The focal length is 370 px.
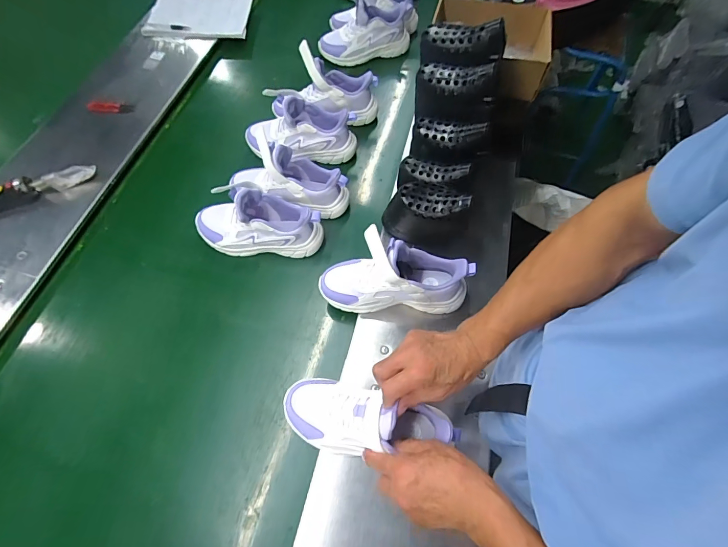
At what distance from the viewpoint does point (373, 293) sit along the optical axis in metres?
0.572

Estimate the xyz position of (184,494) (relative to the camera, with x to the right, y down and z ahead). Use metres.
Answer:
(-0.256, 0.313, 0.544)

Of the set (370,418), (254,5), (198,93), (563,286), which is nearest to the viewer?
(563,286)

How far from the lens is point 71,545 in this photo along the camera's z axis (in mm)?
511

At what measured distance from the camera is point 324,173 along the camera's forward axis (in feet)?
2.316

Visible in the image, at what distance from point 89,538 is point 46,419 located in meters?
0.189

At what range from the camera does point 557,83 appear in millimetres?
1812

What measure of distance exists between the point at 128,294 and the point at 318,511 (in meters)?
0.476

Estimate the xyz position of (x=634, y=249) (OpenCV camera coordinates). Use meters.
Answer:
(0.267, -0.025, 0.357)

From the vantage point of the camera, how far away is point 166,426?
1.901ft

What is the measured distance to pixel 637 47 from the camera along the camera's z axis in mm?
1930

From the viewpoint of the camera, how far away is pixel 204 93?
915 mm

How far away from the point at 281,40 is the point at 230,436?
0.998 meters

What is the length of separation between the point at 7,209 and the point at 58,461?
50.0 cm

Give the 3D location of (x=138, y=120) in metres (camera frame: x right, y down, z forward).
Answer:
(-0.576, -0.393, 0.925)

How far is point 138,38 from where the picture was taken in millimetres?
930

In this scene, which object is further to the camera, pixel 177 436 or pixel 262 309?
pixel 262 309

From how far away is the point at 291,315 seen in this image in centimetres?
65.7

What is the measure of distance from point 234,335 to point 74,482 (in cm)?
28.5

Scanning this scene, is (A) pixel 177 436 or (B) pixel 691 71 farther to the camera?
(B) pixel 691 71

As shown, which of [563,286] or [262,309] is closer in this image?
[563,286]

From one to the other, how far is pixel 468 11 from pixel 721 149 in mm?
800

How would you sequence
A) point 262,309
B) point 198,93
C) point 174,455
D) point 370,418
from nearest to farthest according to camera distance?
point 370,418 < point 174,455 < point 262,309 < point 198,93
